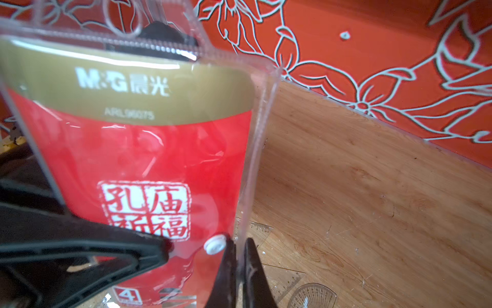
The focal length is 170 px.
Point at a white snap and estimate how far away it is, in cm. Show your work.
Position in the image: (214, 245)
Edge pixels: (205, 250), (226, 237)
Size in the image = sqrt((226 - 205)**2 + (250 - 237)**2) = 25 px
True size ~ 1.5 cm
Distance from the camera = focal length * true size / size in the image = 170 * 1.5 / 25 = 10.2 cm
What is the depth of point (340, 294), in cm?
27.3
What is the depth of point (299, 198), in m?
0.34
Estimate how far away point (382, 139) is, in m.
0.41
